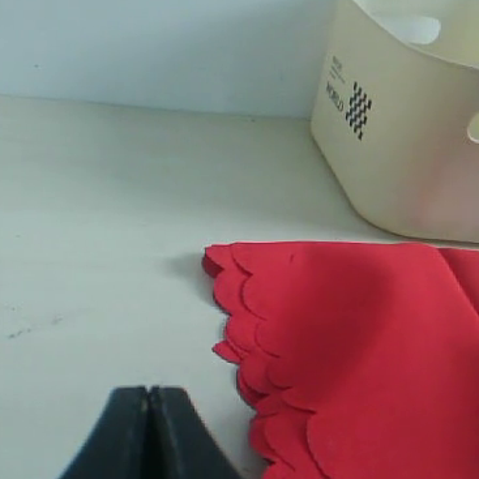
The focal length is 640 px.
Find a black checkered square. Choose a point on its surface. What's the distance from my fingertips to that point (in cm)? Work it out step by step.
Where the fingertips would meet: pixel (155, 433), depth ≈ 12.0 cm
Black checkered square: pixel (359, 108), depth ≈ 51.8 cm
Ahead = object depth − fingertip depth = 51.8 − 12.0 = 39.8 cm
Right of the fingertips ≈ 16.9 cm
Down from the fingertips ≈ -15.5 cm
Distance = √(ahead² + right² + down²) = √(39.8² + 16.9² + (-15.5)²) = 45.9 cm
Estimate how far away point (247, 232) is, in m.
0.493
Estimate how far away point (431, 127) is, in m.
0.451
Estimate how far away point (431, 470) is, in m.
0.318
